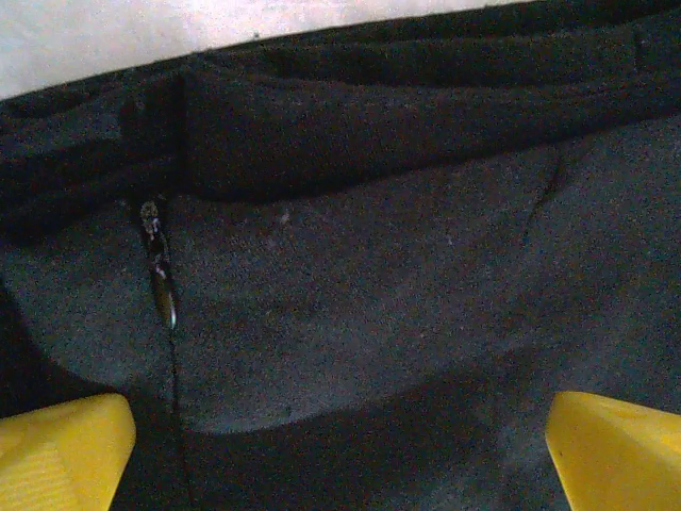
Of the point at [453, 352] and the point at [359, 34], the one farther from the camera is the point at [453, 352].
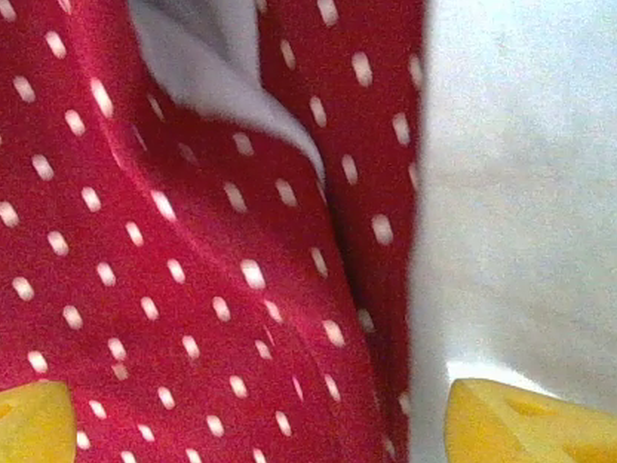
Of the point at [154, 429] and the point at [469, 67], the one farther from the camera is the point at [154, 429].
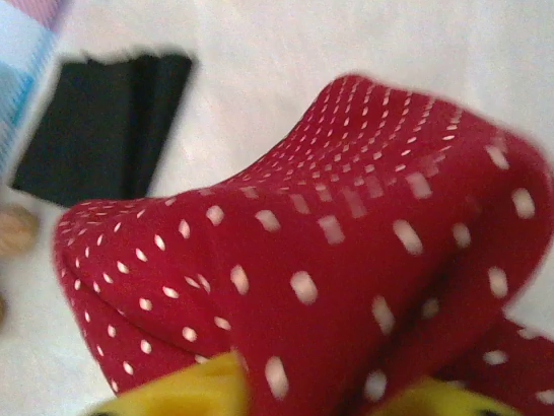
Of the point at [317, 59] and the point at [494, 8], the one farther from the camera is the point at [317, 59].
